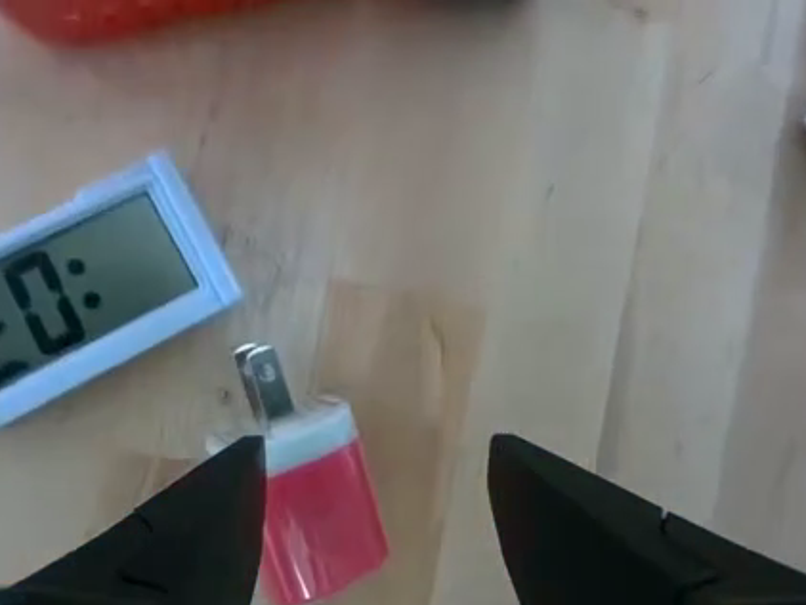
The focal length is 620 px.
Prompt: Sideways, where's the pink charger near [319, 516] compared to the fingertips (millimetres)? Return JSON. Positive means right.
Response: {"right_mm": -11}

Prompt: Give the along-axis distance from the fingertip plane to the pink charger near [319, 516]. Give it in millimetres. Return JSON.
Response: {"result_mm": 5}

